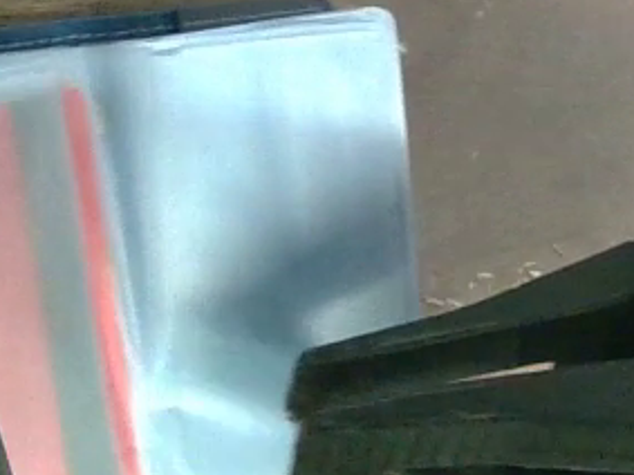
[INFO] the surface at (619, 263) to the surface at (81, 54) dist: 0.11 meters.
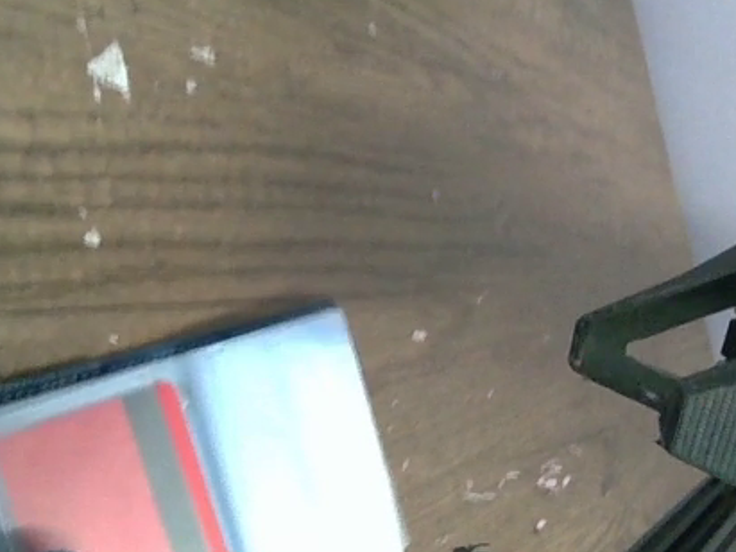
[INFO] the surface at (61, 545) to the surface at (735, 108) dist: 0.74 meters.
